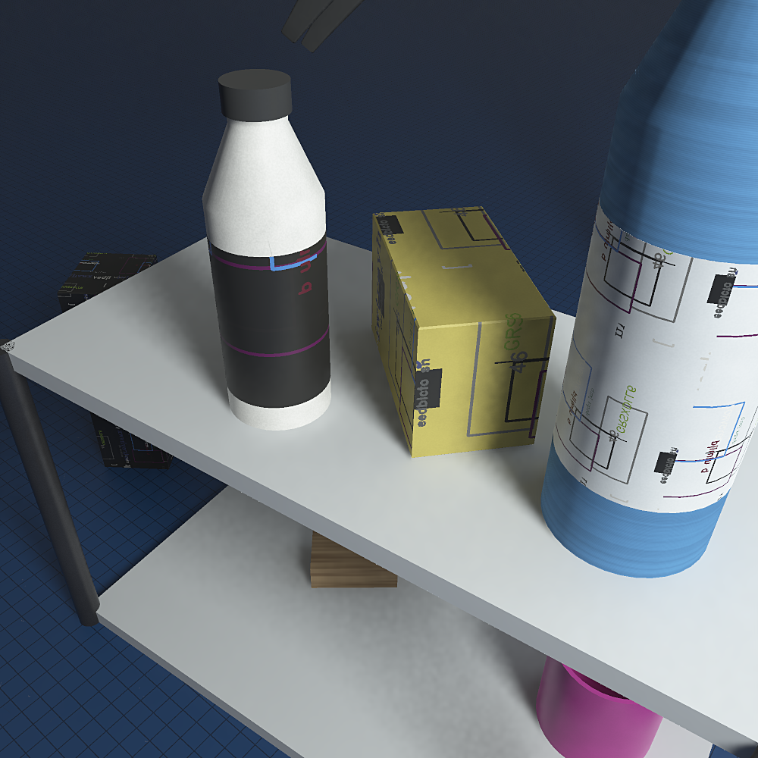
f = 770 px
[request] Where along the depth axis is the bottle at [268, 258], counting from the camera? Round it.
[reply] 34 centimetres.
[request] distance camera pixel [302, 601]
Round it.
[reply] 61 centimetres.
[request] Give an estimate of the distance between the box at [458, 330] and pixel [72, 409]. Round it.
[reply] 60 centimetres.
